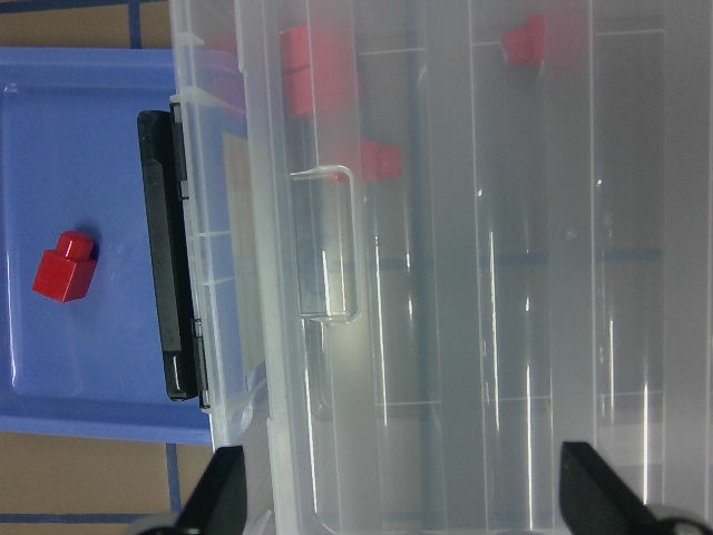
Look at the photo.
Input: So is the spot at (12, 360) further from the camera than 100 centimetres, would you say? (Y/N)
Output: N.
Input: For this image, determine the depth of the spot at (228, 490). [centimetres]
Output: 12.8 centimetres.
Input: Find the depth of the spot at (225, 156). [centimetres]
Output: 31.0 centimetres.
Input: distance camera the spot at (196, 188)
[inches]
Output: 11.3 inches.
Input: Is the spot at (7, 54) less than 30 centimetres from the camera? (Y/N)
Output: N.
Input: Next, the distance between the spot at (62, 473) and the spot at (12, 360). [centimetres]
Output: 11.8 centimetres.
